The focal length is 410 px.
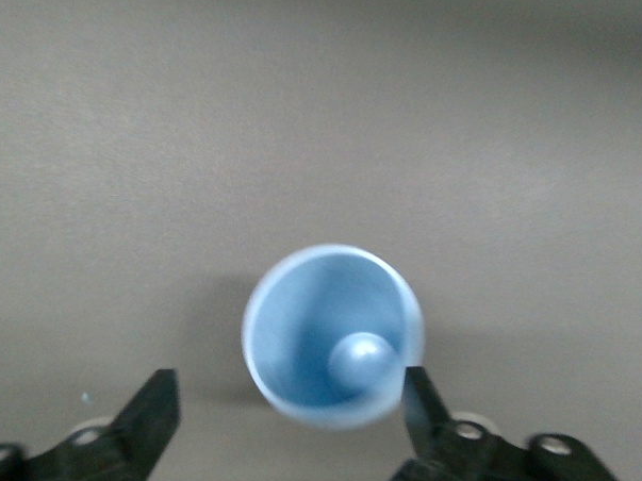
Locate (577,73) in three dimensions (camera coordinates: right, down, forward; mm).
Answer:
(192, -125, 308)

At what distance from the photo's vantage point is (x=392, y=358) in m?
0.25

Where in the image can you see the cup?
(321, 333)

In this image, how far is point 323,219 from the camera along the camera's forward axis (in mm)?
279

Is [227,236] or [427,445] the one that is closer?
[427,445]

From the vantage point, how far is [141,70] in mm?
264

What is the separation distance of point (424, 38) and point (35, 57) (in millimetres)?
256

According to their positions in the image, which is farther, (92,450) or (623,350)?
(623,350)

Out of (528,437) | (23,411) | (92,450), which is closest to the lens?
(92,450)

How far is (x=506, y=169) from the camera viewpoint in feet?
0.98

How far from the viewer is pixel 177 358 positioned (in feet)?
0.87

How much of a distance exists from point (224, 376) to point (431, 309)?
0.485 feet

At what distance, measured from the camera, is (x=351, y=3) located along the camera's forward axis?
28.5 centimetres

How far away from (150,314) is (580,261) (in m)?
0.31

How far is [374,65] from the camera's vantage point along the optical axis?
0.939ft

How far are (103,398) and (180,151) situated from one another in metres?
0.17

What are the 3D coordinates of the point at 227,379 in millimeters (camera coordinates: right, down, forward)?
(-61, 91, 269)

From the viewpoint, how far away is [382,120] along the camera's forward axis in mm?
286
